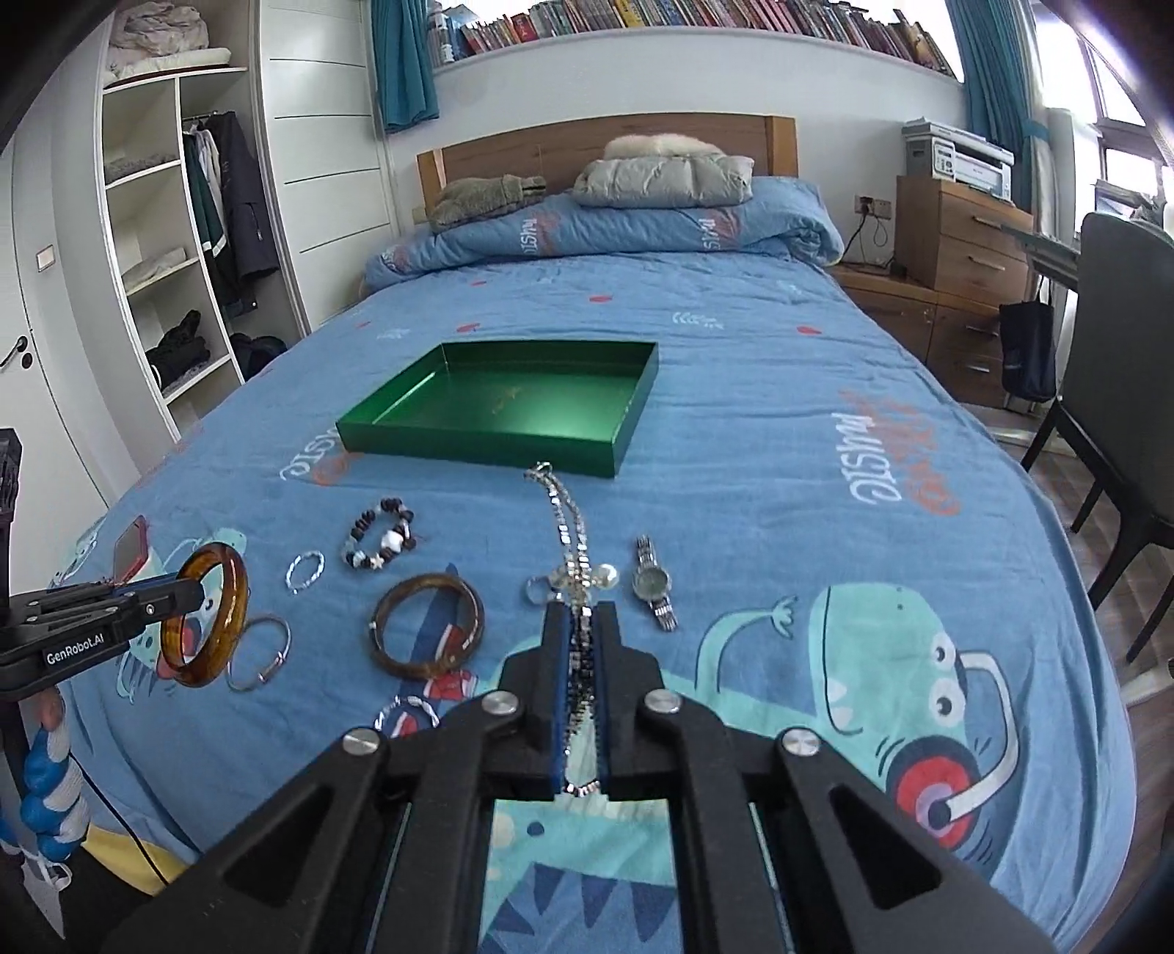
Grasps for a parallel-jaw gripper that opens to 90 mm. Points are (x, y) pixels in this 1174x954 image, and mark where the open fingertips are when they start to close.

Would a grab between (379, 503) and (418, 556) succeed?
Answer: Yes

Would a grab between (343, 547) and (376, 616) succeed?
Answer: No

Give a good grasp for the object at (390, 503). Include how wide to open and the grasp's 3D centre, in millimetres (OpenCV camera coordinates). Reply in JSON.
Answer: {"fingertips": [[361, 581], [409, 498]], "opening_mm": 88, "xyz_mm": [-151, 33, 325]}

